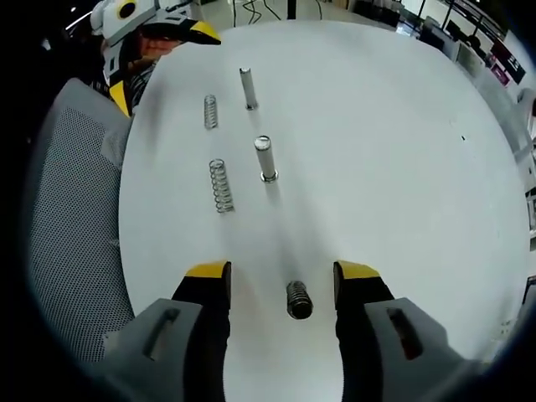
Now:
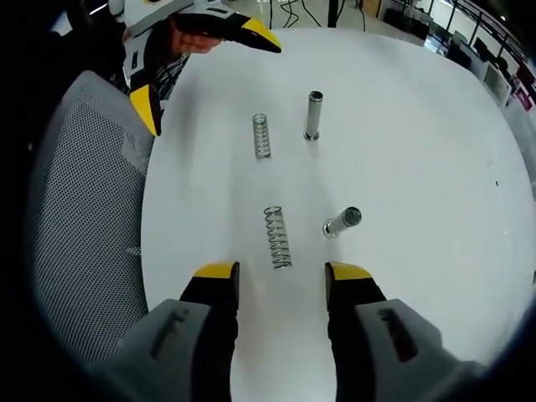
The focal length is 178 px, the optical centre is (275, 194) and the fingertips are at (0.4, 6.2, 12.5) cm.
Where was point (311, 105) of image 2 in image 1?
[243, 77]
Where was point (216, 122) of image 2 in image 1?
[177, 109]
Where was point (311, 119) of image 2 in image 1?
[249, 90]
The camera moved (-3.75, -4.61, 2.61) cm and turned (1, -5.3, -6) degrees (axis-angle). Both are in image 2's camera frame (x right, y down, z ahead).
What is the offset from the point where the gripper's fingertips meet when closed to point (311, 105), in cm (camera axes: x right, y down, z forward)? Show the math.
Same point in image 1: (243, 77)
Lens distortion: too large to triangulate
Depth by eye ≈ 14.4 cm
Right of the camera ≈ 3.2 cm
Down from the camera ≈ -7.9 cm
From the fingertips = (right, down, depth) - fingertips = (3.2, -7.9, 14.4) - (0.4, 6.2, 12.5) = (2.8, -14.1, 1.9) cm
If I closed now, would that point be between the fingertips? no
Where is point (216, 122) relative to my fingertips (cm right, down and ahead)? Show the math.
Same point in image 1: (177, 109)
Lens distortion: too large to triangulate
Depth by eye ≈ 21.1 cm
Right of the camera ≈ -7.7 cm
Down from the camera ≈ -9.4 cm
From the fingertips = (right, down, depth) - fingertips = (-7.7, -9.4, 21.1) - (0.4, 6.2, 12.5) = (-8.1, -15.6, 8.6) cm
If I closed now, would that point be between the fingertips? no
